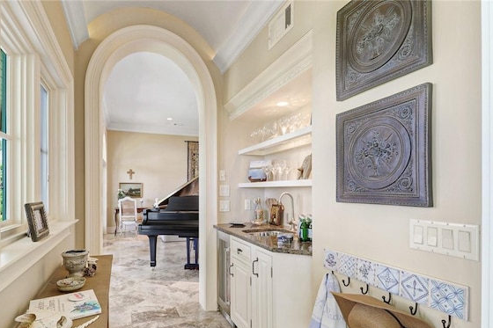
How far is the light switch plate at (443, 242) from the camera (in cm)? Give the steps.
Edges: (409, 236), (479, 243)
True span ≈ 25.6 cm
Apparent span = √((479 - 409)² + (243 - 236)²) = 70 px
Focal length ≈ 260 px
Distance from the camera = focal length × true span / apparent span = 260 × 25.6 / 70 = 95.1 cm
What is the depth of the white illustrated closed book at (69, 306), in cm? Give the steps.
Edges: (28, 310), (97, 298)
True span ≈ 30.7 cm
Apparent span = √((97 - 28)² + (310 - 298)²) = 70 px
Distance from the camera = focal length × true span / apparent span = 260 × 30.7 / 70 = 114.0 cm
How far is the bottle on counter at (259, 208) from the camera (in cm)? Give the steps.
Edges: (259, 197), (259, 222)
True span ≈ 28.4 cm
Apparent span = 222 - 197 = 25 px
Distance from the camera = focal length × true span / apparent span = 260 × 28.4 / 25 = 295.4 cm
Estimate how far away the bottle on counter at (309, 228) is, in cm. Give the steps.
Edges: (309, 214), (310, 241)
True span ≈ 20.0 cm
Apparent span = √((310 - 309)² + (241 - 214)²) = 27 px
Distance from the camera = focal length × true span / apparent span = 260 × 20.0 / 27 = 192.6 cm
